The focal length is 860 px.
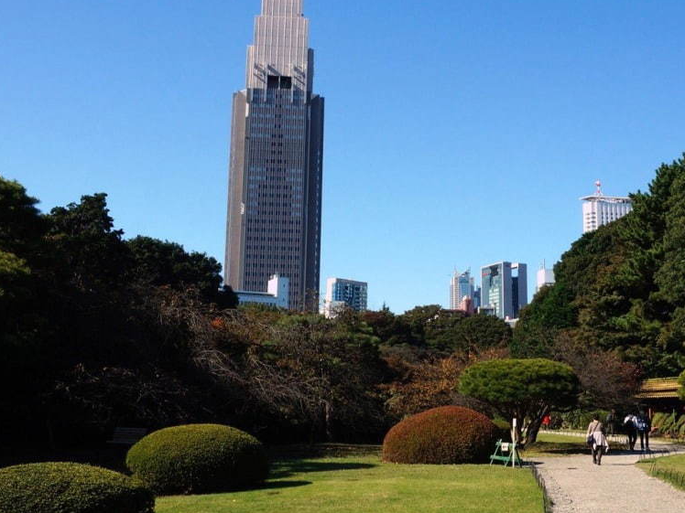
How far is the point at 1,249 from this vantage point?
18.8m

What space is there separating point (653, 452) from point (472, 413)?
9.39 metres

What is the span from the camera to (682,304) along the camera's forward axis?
4120 cm

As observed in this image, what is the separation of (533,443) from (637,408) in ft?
28.1

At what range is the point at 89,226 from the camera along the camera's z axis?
3452 cm

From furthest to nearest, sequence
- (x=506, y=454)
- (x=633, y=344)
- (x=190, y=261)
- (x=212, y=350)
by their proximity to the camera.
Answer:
(x=190, y=261) > (x=633, y=344) > (x=212, y=350) > (x=506, y=454)

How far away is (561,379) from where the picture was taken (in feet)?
85.6

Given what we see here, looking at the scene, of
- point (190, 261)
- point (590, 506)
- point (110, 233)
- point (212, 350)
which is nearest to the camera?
point (590, 506)

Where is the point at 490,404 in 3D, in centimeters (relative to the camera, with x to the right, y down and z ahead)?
(523, 523, 3041)

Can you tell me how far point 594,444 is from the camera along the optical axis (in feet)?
75.6

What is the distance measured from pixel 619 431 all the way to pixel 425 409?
1122 centimetres

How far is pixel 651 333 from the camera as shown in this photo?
1644 inches

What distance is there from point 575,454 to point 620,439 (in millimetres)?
10461

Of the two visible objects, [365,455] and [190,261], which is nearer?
[365,455]

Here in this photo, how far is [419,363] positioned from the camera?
39.1 meters

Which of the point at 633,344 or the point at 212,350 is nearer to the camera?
the point at 212,350

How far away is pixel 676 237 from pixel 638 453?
1795cm

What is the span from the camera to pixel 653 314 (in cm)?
4327

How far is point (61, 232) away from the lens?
95.7 feet

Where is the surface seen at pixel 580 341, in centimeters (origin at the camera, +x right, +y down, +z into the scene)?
(1171, 419, 4216)

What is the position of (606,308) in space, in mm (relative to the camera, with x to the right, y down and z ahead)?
(13906, 2741, 44937)

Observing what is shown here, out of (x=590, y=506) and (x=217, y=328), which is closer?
(x=590, y=506)

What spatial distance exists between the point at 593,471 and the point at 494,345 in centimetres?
3644
